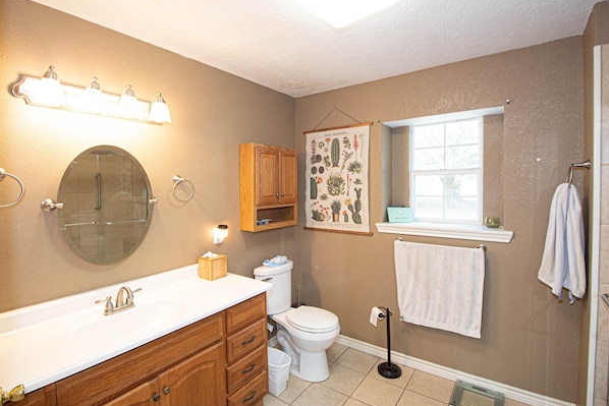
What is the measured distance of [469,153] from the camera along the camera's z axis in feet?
8.35

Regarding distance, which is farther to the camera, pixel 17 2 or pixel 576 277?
pixel 576 277

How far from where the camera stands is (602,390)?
162 cm

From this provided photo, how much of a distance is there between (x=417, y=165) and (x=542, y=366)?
1.72 metres

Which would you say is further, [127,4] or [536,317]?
[536,317]

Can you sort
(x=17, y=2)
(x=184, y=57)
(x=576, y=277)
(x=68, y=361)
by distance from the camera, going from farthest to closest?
(x=184, y=57), (x=576, y=277), (x=17, y=2), (x=68, y=361)

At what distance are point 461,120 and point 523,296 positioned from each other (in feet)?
4.64

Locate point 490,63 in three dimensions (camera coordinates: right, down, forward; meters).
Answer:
(1.32, -0.99, 2.22)

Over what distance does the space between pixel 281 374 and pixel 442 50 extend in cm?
259

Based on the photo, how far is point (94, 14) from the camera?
166 centimetres

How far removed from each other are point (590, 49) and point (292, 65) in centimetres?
181

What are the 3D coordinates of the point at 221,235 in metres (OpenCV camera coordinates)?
(-0.65, 0.25, 2.38)

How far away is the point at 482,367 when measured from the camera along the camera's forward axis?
231 centimetres

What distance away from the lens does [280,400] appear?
2.20m

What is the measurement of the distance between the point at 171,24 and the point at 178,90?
448 millimetres

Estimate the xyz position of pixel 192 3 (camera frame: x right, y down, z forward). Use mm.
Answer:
(-573, -1024, 1583)

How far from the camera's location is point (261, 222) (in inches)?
105

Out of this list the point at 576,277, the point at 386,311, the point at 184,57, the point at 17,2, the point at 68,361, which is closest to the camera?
the point at 68,361

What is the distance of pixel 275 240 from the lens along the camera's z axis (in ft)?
9.79

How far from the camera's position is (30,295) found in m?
1.51

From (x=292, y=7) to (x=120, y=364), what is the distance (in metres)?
1.89

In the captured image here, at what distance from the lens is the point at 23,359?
3.91 ft

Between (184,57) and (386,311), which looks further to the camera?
(386,311)
